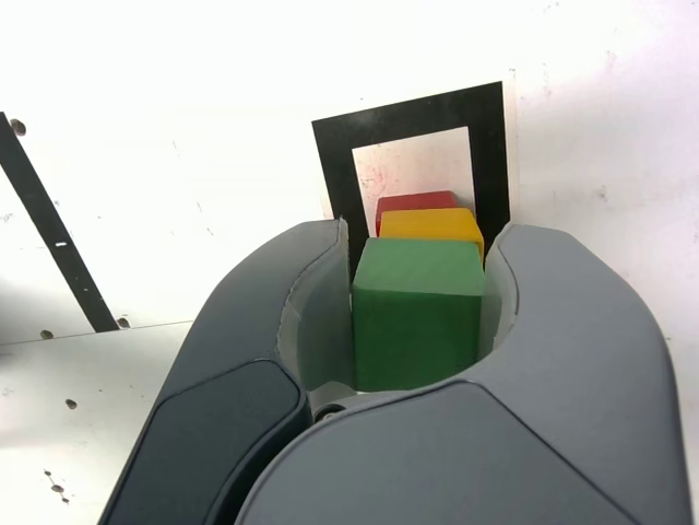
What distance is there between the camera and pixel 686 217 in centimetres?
22.8

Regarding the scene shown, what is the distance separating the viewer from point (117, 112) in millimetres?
232

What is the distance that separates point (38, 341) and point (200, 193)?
0.18m

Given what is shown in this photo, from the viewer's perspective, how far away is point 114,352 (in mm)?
309

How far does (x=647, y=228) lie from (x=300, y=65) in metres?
0.21

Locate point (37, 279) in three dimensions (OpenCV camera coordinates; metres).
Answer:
(-0.209, 0.011, 0.286)

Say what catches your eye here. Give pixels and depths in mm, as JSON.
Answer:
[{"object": "green cube", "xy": [417, 307], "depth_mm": 111}]

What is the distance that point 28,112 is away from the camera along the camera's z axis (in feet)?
0.78

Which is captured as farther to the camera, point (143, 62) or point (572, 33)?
point (143, 62)

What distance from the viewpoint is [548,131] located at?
216 mm

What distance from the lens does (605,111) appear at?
0.21 meters

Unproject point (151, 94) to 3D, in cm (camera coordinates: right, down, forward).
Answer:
(-10.4, -9.0, 22.6)

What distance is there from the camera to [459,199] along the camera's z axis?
236 millimetres

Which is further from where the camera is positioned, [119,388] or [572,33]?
[119,388]

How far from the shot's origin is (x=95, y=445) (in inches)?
14.06

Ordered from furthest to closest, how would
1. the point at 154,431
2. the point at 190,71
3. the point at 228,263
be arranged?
1. the point at 228,263
2. the point at 190,71
3. the point at 154,431

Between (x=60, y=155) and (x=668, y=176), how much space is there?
0.34 m

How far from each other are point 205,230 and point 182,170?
38 mm
